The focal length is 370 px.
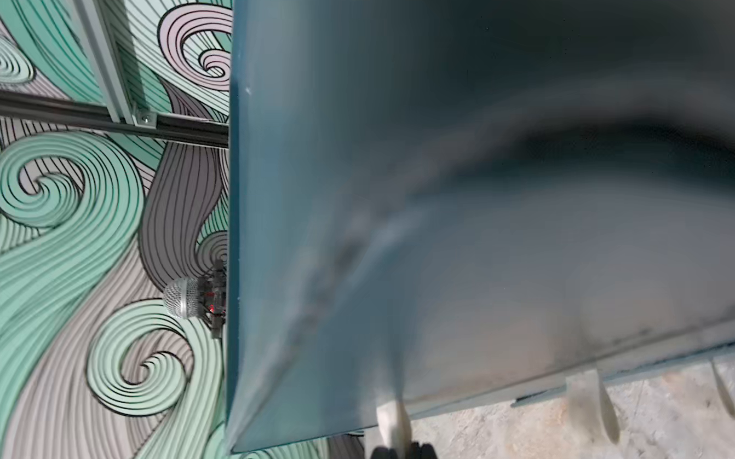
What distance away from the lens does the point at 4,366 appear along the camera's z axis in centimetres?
54.8

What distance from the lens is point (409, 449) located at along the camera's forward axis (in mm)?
85

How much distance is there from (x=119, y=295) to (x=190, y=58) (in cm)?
36.8

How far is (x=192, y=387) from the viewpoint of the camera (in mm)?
615

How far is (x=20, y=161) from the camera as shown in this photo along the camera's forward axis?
63.7cm

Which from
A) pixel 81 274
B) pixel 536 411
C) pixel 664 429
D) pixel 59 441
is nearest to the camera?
pixel 664 429

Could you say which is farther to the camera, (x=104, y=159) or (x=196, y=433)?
(x=104, y=159)

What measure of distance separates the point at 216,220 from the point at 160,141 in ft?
0.55

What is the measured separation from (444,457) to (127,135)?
71.7 cm

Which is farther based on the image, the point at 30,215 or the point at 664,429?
the point at 30,215

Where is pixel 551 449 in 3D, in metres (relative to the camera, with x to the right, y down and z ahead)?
(0.135, 0.151, 0.252)

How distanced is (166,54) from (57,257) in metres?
0.34

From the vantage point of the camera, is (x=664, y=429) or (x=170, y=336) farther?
(x=170, y=336)

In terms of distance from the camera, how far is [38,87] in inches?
26.07

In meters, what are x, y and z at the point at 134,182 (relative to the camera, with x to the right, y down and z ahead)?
(-0.407, -0.074, 0.685)

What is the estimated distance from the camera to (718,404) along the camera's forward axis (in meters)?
0.17

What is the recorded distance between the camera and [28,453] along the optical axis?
52.7 cm

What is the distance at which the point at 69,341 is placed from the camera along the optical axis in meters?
0.58

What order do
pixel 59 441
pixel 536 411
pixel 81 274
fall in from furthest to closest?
pixel 81 274
pixel 59 441
pixel 536 411

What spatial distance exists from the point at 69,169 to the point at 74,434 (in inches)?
15.49

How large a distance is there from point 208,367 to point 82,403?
6.73 inches

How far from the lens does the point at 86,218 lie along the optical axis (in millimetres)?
643

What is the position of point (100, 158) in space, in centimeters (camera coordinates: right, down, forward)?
(-45.8, -11.0, 67.8)
